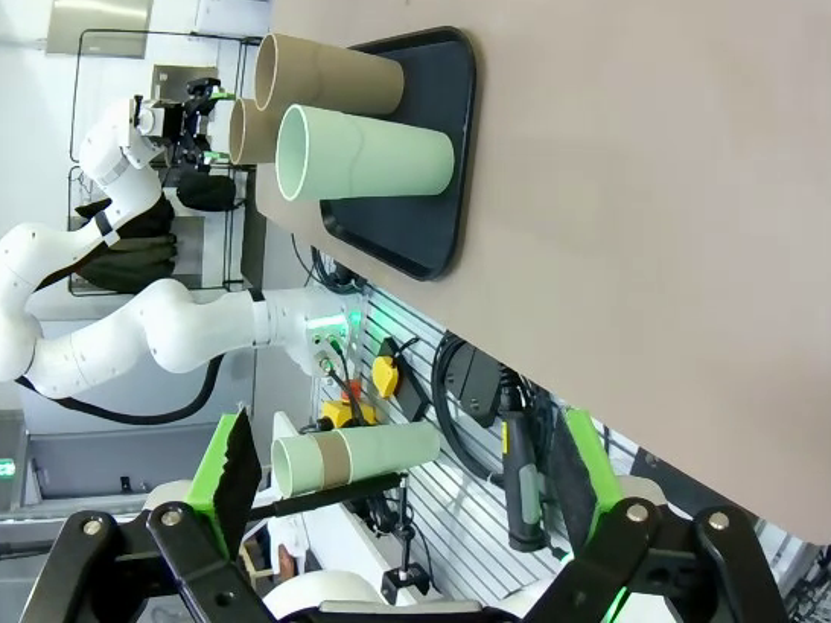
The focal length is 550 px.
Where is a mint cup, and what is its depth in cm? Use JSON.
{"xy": [332, 154], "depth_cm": 45.8}
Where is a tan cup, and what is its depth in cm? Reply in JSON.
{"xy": [299, 70], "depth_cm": 54.2}
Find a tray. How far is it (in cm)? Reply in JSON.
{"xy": [410, 233], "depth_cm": 61.2}
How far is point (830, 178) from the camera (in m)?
0.23
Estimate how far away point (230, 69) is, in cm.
409.6
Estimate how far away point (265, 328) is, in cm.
101.7
